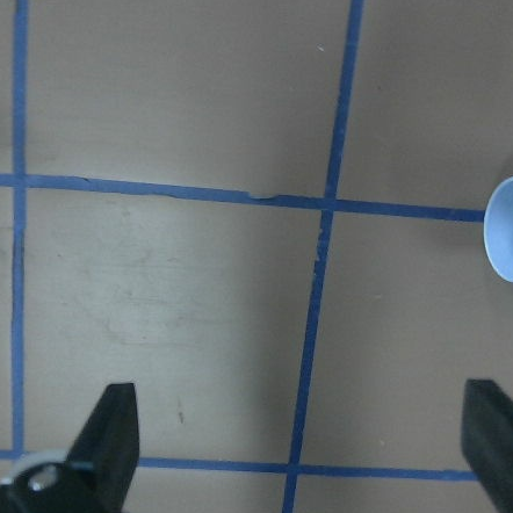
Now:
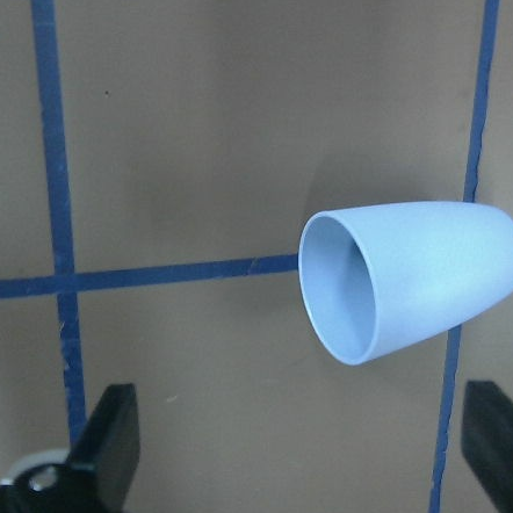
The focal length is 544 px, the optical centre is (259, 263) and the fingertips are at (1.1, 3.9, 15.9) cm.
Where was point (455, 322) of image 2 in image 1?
out of view
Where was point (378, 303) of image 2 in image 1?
out of view
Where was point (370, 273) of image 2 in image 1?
out of view
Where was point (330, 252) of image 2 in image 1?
out of view
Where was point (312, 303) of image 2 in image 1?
[491, 241]
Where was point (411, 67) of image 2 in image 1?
out of view
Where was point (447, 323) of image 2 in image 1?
out of view
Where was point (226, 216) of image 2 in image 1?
[440, 176]
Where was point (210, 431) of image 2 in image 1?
[399, 326]
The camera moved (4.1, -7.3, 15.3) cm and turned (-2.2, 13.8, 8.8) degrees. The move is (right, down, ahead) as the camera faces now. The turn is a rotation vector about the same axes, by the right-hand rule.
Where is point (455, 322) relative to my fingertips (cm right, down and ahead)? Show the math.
Same point in image 1: out of view, so can't triangulate
Depth by eye ≈ 27.6 cm
Right of the camera = (x - centre x) * depth / focal length = (455 - 259) * 27.6 / 544 = 9.9 cm
Down from the camera = (y - centre y) * depth / focal length = (322 - 263) * 27.6 / 544 = 3.0 cm
Offset = (right, down, depth) - fingertips = (9.9, 3.0, 27.6) - (1.1, 3.9, 15.9) = (8.8, -0.9, 11.7) cm
Would the fingertips close on that exact spot? no
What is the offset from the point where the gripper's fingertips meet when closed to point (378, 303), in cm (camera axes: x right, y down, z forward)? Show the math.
Same point in image 1: out of view, so can't triangulate
Depth by eye ≈ 24.2 cm
Right of the camera = (x - centre x) * depth / focal length = (378 - 259) * 24.2 / 544 = 5.3 cm
Down from the camera = (y - centre y) * depth / focal length = (303 - 263) * 24.2 / 544 = 1.8 cm
Offset = (right, down, depth) - fingertips = (5.3, 1.8, 24.2) - (1.1, 3.9, 15.9) = (4.2, -2.1, 8.3) cm
Would the fingertips close on that exact spot? no
